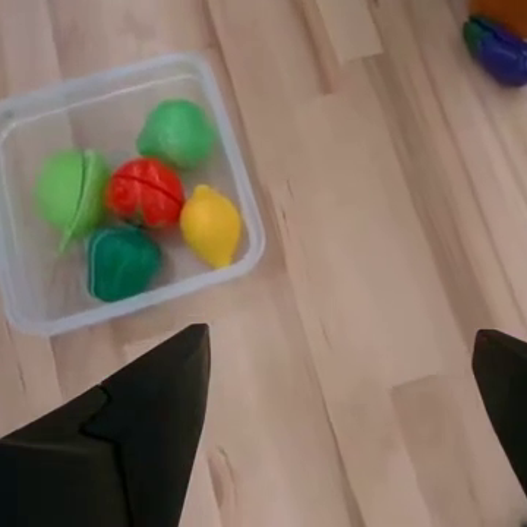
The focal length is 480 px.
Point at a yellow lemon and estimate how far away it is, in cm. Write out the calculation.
Location: (212, 224)
Edges: (183, 209), (238, 243)
Apparent size = √((238 − 183)² + (243 − 209)²) = 65 px
Real size ≈ 4.5 cm
Distance from the camera = focal length × real size ÷ apparent size = 480 × 4.5 ÷ 65 = 33.2 cm
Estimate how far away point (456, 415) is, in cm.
34.7
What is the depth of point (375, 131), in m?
0.398
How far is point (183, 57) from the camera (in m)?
0.334
